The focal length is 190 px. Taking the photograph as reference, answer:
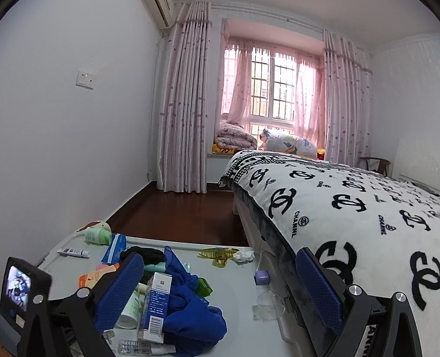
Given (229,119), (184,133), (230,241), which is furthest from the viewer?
(229,119)

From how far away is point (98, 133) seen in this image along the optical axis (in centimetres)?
100.4

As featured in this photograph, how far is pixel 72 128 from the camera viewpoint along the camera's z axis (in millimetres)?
735

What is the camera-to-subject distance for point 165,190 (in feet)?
6.929

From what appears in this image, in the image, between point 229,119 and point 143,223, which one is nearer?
point 143,223

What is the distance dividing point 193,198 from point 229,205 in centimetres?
42.5

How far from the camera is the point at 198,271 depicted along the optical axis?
0.403 meters

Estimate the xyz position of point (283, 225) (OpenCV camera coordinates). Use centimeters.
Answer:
(15.0, 10.6, 41.2)

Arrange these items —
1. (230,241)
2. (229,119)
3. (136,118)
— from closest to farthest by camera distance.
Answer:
(230,241) < (136,118) < (229,119)

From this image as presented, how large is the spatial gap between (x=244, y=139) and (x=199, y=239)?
1.388 m

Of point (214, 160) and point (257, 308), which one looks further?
point (214, 160)

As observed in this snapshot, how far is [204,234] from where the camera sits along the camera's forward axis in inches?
52.86

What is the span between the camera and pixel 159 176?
2.098m

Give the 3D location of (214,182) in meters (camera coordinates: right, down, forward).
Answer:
(-0.070, 0.050, 2.269)

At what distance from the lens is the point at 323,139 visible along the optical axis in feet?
8.674

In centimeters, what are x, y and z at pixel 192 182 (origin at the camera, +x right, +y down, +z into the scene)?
(-31.1, 4.2, 214.0)

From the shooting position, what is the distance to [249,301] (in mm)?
316

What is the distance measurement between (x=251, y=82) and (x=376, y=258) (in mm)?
2970

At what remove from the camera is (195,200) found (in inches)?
78.11

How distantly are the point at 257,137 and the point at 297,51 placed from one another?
5.791 ft

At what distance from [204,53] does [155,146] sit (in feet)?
3.990

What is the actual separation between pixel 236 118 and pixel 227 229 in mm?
1754

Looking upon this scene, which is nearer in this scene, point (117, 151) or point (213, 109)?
point (117, 151)
